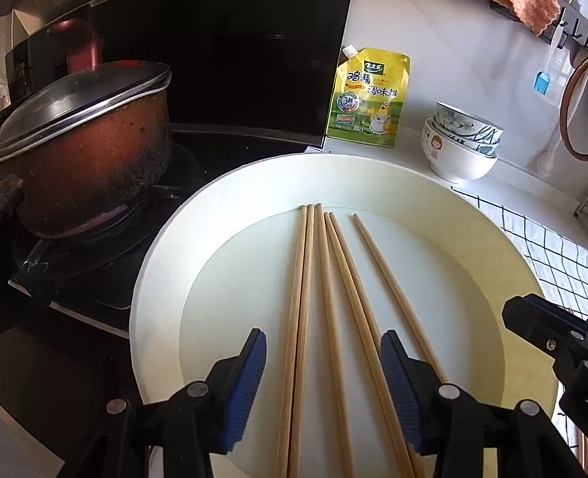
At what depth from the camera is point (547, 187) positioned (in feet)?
1.471

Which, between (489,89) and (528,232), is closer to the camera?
(528,232)

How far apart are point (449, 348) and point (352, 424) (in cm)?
10.0

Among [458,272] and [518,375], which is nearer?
[518,375]

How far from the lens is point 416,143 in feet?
1.545

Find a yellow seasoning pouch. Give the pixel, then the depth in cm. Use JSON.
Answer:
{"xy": [370, 96], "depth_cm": 43.1}

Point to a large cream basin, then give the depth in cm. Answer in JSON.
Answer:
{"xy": [524, 278], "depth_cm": 17.9}

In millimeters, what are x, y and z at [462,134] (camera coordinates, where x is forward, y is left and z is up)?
(342, -238, 158)

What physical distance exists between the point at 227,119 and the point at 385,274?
368 millimetres

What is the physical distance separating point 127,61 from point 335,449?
0.347 metres

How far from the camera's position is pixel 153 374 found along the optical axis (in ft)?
0.375

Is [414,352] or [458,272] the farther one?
[458,272]

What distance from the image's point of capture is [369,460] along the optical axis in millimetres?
125

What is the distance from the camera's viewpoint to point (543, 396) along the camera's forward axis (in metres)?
0.110

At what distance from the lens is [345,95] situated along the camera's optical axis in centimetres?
43.0

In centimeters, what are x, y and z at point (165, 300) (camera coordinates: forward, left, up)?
(16.3, 8.1, -3.6)

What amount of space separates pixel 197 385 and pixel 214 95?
0.451m

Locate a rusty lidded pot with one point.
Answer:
[86,147]

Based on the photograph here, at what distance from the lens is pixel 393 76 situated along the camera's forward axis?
1.341 ft

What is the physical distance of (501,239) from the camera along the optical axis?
0.670 feet
